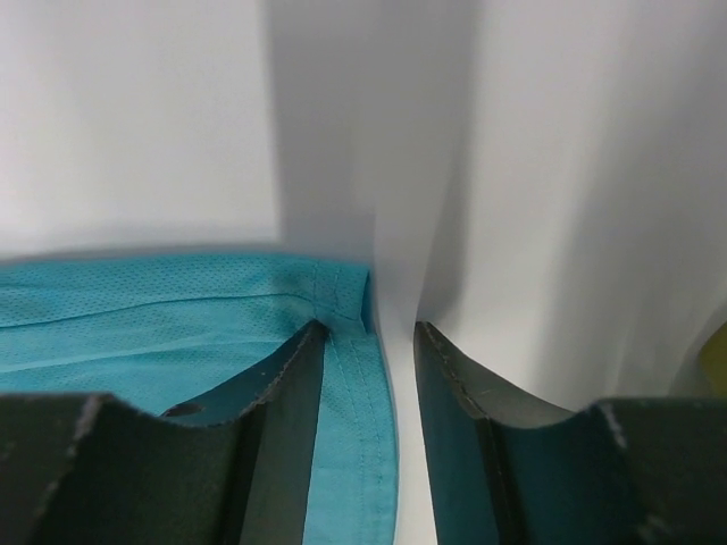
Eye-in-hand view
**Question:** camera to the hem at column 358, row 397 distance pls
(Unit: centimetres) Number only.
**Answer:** 17.1

